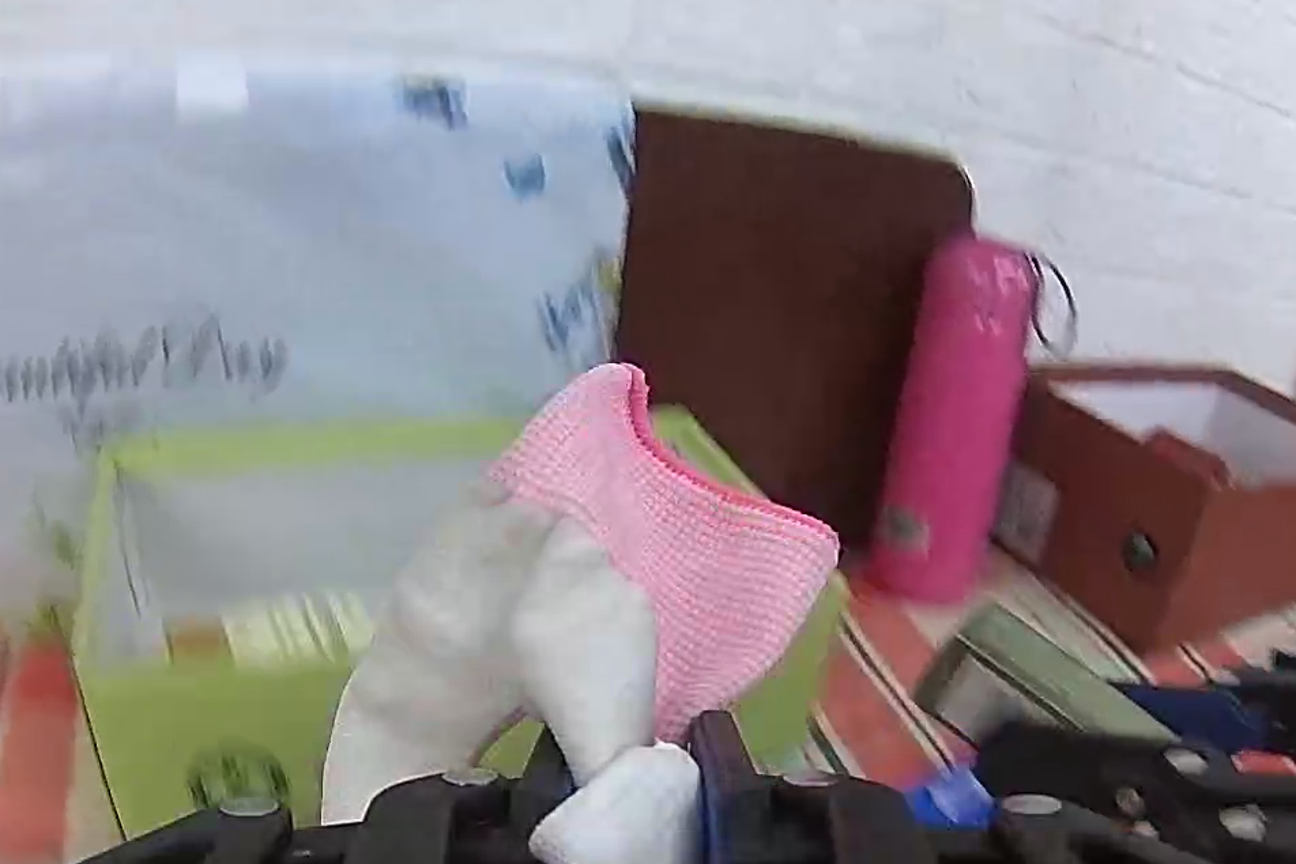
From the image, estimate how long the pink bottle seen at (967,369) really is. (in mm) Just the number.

199

